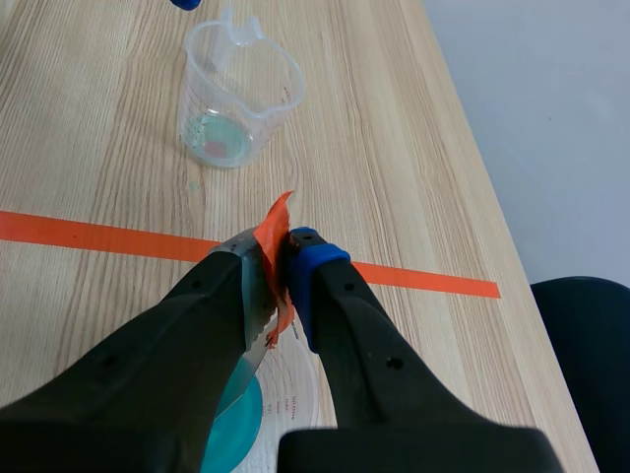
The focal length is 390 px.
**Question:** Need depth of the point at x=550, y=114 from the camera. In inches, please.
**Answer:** 31.6 inches

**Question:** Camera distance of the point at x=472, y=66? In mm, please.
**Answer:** 818 millimeters

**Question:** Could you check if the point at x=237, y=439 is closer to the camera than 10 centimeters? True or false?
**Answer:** False

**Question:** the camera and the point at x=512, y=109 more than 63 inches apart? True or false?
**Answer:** False

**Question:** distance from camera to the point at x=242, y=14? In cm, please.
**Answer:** 46.5 centimeters

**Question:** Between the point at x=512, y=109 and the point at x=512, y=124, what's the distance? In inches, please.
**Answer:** 1.3 inches

